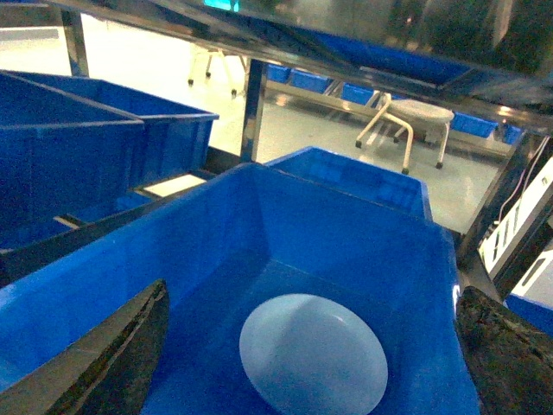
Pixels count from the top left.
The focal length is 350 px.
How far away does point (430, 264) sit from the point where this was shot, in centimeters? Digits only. 49.0
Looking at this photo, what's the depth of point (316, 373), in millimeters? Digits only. 436
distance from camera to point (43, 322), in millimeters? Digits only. 264
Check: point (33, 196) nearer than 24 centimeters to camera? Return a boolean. False
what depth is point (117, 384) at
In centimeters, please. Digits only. 7.6
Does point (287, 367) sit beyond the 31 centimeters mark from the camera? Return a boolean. True
